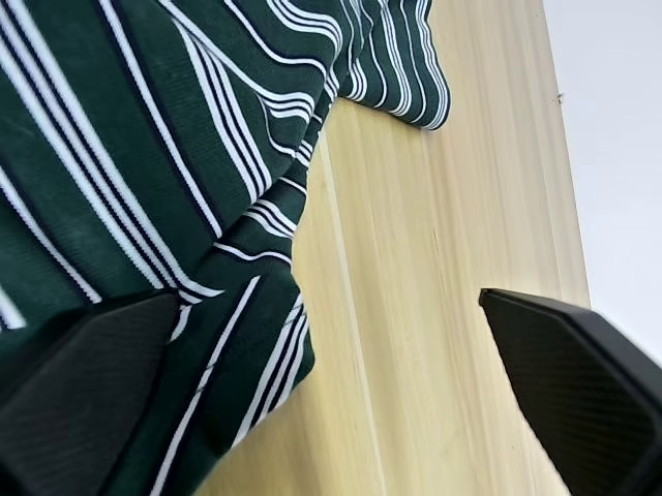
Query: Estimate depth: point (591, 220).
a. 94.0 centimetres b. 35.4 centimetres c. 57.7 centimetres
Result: c
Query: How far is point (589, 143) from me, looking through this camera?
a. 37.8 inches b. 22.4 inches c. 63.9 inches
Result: b
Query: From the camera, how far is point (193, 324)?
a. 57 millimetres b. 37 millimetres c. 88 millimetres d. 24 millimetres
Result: c
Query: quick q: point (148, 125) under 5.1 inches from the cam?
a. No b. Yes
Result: b
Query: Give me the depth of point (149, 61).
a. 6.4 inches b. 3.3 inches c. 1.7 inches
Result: b
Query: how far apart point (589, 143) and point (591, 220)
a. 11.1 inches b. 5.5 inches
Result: b
